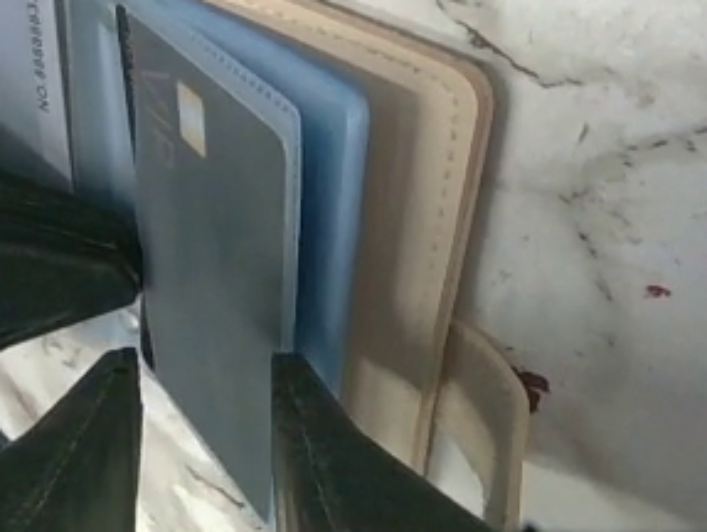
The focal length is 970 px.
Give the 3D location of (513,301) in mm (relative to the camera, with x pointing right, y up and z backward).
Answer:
(22, -5, -141)

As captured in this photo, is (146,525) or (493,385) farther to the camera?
(146,525)

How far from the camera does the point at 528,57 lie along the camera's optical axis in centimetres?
12.2

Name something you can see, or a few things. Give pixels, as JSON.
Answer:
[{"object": "clear bluish plastic sleeve", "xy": [328, 215]}]

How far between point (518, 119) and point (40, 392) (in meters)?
0.20

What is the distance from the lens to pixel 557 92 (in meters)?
0.12

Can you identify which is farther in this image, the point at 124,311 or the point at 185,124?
the point at 124,311

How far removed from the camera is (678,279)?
0.399 ft

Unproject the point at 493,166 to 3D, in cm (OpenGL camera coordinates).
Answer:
(1.9, 1.3, -13.3)

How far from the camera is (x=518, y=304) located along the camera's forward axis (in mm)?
140

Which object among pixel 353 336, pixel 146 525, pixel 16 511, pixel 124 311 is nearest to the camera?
pixel 16 511

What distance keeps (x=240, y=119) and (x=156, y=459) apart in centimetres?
13.0

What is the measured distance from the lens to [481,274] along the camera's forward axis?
142 mm

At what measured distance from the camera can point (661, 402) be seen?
0.13 meters

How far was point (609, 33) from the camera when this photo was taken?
0.372ft

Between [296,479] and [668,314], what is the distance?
0.06 metres

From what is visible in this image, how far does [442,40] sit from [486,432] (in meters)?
0.06

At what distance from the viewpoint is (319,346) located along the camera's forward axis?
6.12 inches
